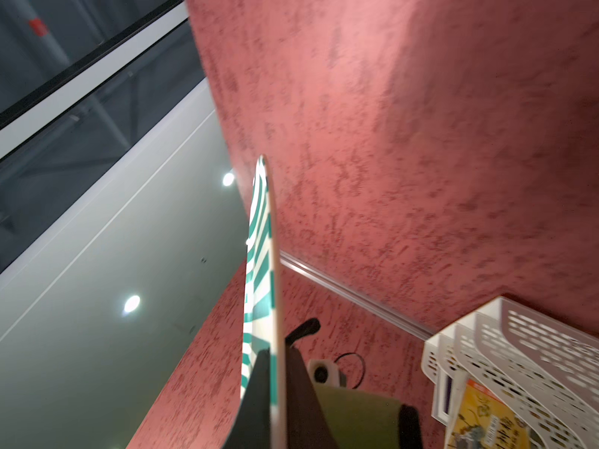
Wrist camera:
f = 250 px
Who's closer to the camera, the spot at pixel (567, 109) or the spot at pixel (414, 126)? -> the spot at pixel (567, 109)
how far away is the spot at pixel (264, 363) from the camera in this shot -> 8.3 centimeters
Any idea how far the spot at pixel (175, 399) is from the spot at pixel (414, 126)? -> 93.7 centimeters
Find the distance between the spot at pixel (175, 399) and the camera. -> 76.8 centimeters
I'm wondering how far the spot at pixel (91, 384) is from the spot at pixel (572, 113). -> 285.8 centimeters
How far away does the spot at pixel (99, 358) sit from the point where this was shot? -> 188.5 centimeters
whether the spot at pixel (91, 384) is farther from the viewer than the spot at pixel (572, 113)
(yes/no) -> yes
